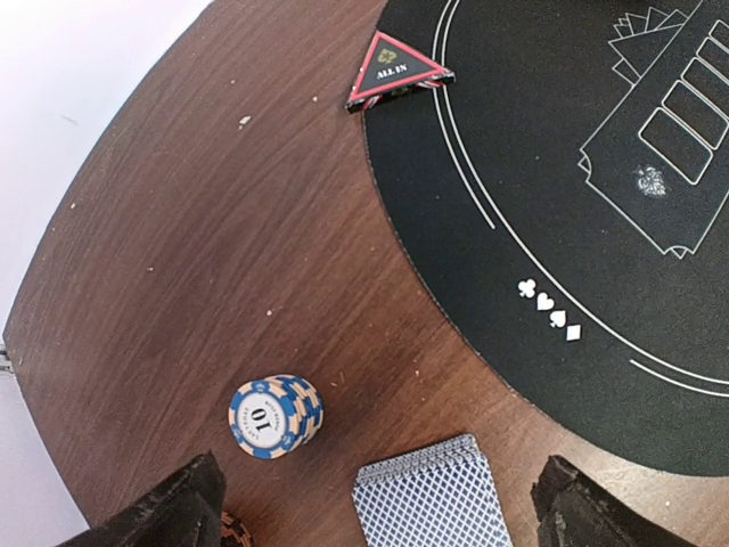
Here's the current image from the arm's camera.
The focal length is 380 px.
Question: Relative to the claw's center line in the wrist camera, how far up or down is the red triangle marker? A rough figure will do.
Answer: The red triangle marker is 12 centimeters up.

Question: Moving forward 9 centimeters along where it's aimed, does the hand stay short of the red triangle marker? (yes/no)
Answer: Yes.

Question: The gripper needs to line up with the red triangle marker; what side-to-side move does that take? A rough figure will do.
Answer: It's 1 centimeter to the right.

